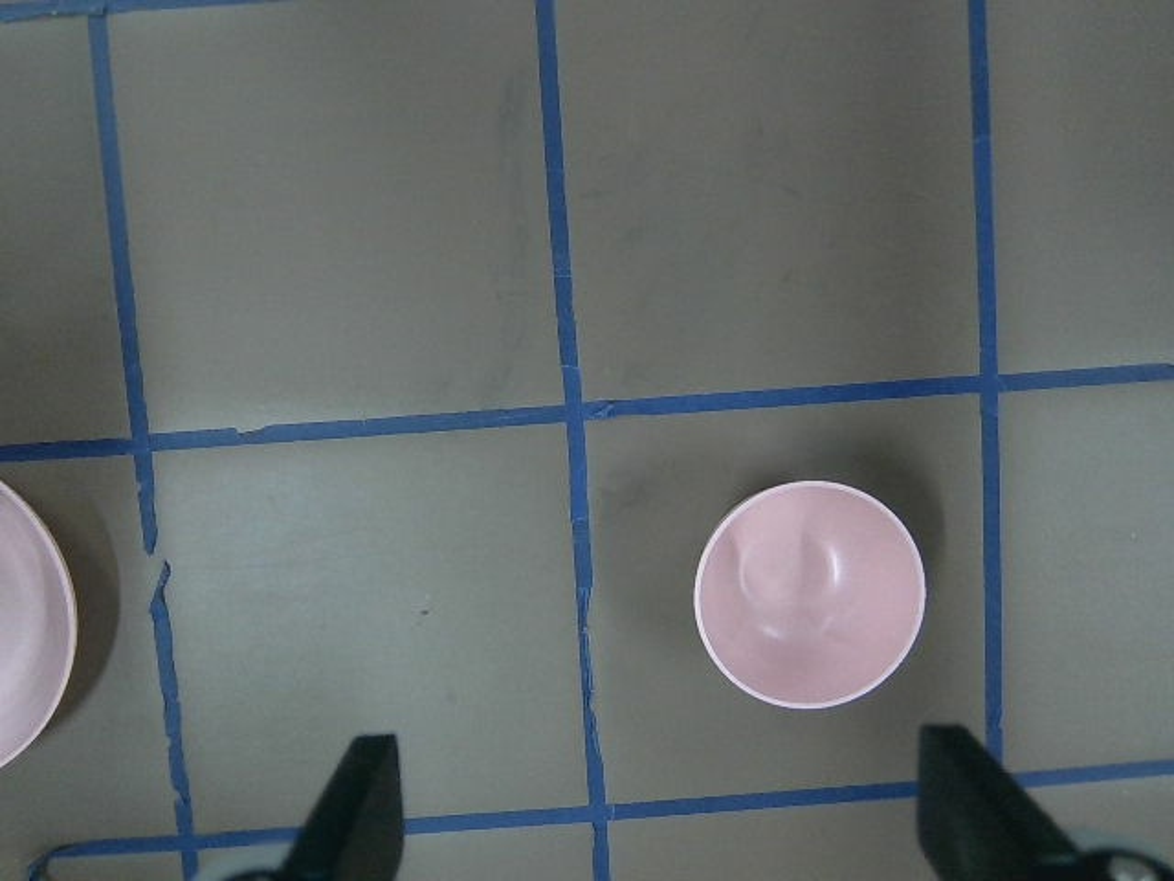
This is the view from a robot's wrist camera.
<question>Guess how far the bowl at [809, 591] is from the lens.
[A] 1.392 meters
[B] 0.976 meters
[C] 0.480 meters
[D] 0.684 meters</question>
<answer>C</answer>
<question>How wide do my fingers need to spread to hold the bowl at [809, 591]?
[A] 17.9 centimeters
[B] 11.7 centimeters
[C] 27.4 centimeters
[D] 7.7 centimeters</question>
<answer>B</answer>
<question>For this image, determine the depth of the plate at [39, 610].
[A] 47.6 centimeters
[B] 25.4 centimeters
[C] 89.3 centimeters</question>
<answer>A</answer>
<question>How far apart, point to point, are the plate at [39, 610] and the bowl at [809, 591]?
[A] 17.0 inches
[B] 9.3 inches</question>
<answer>A</answer>
